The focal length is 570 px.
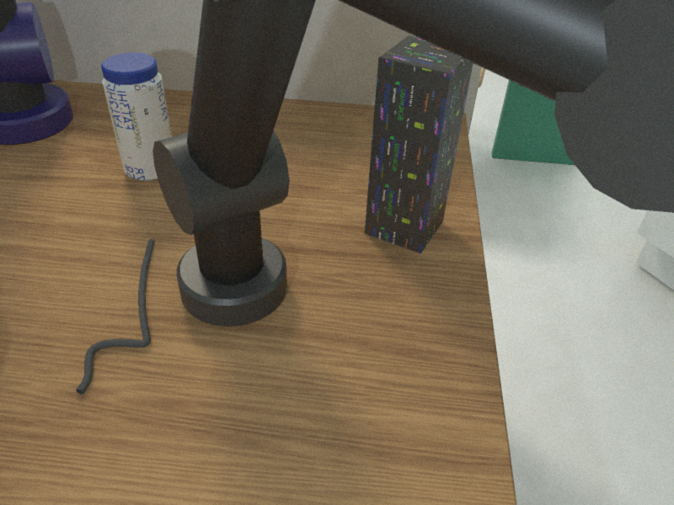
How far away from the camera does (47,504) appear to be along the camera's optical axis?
396 mm

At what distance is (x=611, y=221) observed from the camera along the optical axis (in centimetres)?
174.6

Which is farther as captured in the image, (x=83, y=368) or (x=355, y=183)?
(x=355, y=183)

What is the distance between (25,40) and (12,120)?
0.105 m

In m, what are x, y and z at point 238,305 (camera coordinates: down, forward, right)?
(0.047, 0.506, -0.087)

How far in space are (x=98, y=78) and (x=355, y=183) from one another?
0.488 m

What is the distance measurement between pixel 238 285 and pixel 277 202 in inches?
3.43

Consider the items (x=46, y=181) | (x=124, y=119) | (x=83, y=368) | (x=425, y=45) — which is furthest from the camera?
(x=46, y=181)

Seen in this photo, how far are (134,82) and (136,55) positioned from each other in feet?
0.154

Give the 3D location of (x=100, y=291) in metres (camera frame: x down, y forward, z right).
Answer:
(0.038, 0.556, -0.230)

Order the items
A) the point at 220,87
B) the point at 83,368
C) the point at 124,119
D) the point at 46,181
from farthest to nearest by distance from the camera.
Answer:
the point at 46,181
the point at 124,119
the point at 83,368
the point at 220,87

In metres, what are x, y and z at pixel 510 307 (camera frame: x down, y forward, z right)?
(0.140, 1.448, 0.439)

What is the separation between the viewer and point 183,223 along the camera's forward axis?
18.44 inches

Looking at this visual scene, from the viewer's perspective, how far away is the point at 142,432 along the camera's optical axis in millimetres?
441

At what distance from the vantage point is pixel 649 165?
0.210 m

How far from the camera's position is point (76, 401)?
46.0cm

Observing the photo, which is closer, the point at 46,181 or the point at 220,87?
the point at 220,87

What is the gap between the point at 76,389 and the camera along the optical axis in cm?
46.9

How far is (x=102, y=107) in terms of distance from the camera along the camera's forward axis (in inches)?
33.62

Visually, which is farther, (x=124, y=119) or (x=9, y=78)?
(x=9, y=78)

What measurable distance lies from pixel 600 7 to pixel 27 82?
0.747 m

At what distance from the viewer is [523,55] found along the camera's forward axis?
0.738 feet

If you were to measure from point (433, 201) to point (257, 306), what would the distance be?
0.210 m
